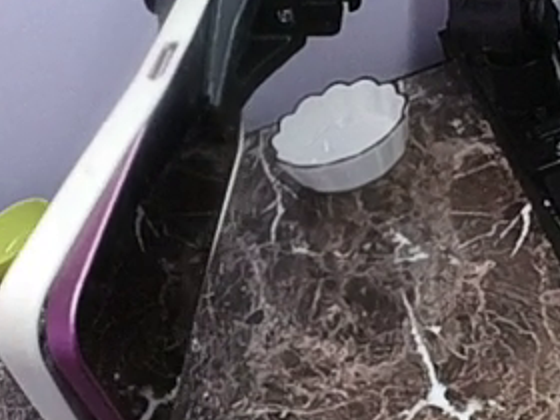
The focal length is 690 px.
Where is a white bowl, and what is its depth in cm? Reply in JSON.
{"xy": [341, 137], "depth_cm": 63.8}
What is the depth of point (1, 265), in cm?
65.7
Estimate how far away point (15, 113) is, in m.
0.84
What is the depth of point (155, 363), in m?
0.17
